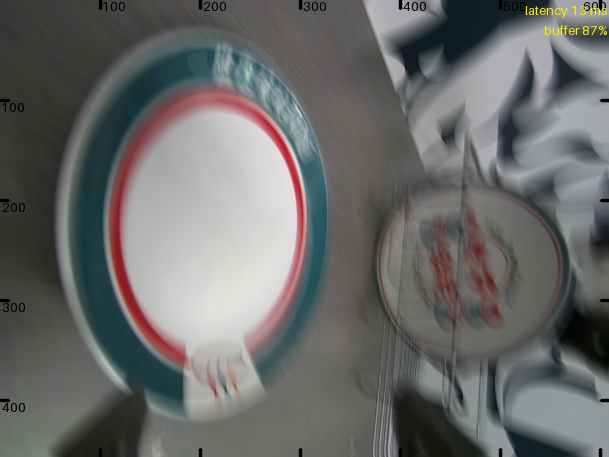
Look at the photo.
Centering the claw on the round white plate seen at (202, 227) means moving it 1.5 in left and 0.7 in up.
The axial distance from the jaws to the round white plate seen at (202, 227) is 3.8 in.
